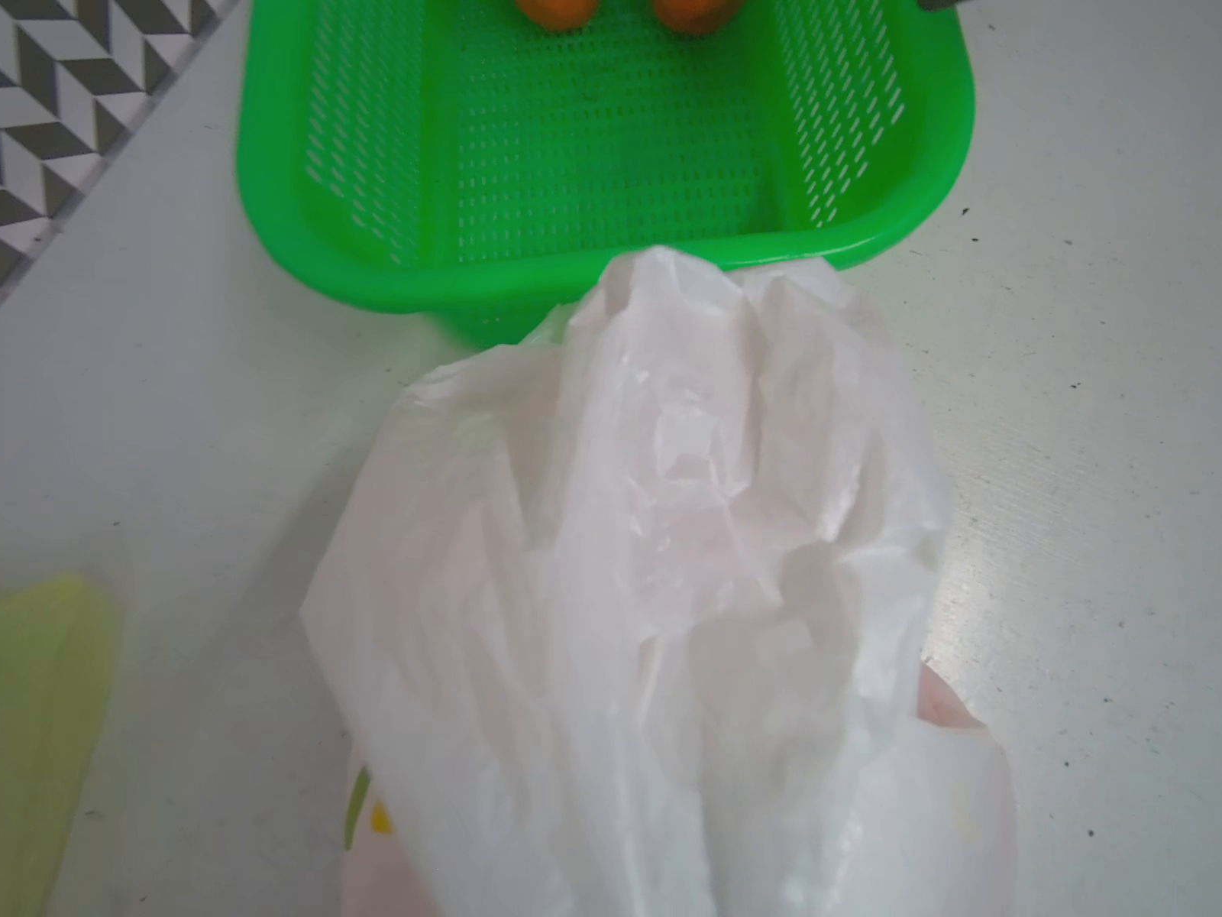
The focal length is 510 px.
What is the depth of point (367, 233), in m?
0.24
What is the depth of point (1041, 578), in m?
0.23
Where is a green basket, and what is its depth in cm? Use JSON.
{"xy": [462, 154], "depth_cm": 30.2}
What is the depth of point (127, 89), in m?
0.33
